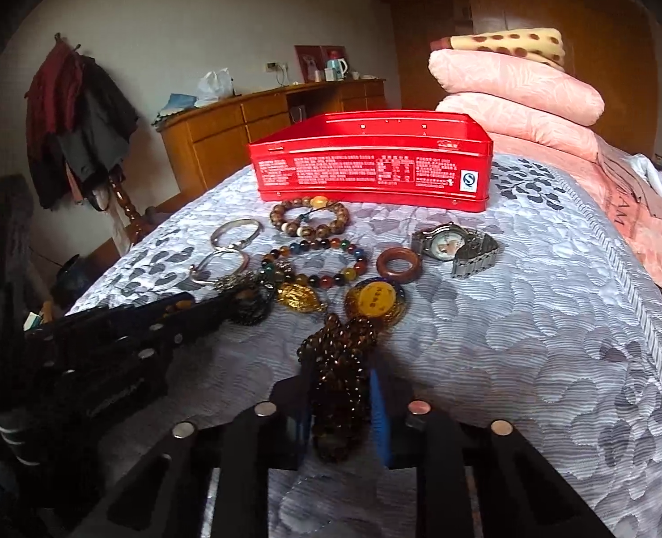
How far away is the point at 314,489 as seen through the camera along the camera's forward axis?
78 millimetres

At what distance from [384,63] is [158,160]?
319.7 centimetres

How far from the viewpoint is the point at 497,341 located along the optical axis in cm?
12.0

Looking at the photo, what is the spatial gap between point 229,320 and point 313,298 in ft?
0.18

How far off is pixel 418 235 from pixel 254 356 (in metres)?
0.13

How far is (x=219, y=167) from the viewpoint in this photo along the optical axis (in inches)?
58.67

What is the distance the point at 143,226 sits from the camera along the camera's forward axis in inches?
51.63

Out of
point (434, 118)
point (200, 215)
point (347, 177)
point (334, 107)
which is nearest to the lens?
point (347, 177)

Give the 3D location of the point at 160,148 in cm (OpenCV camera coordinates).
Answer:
(-118.3, -85.4, 150.8)

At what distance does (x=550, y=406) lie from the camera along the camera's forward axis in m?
0.08

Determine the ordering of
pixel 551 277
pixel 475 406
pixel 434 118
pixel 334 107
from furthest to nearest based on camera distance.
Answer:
pixel 334 107 > pixel 434 118 > pixel 551 277 > pixel 475 406

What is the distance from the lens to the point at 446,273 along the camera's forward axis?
16.9 cm

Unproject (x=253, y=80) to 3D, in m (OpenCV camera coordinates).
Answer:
(-0.653, -1.586, 1.841)

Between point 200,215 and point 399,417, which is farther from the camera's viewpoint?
point 200,215

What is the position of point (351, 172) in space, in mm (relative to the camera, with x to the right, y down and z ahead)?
(19, -91, 247)

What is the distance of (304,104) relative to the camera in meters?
1.98

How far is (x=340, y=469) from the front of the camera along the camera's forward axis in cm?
8.5

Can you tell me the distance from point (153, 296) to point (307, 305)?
0.14m

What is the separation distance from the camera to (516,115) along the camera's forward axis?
0.66m

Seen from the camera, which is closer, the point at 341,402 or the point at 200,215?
the point at 341,402

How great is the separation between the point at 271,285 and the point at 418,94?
13.832ft

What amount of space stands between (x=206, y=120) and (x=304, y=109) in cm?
83.4

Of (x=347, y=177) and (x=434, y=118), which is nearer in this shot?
(x=347, y=177)
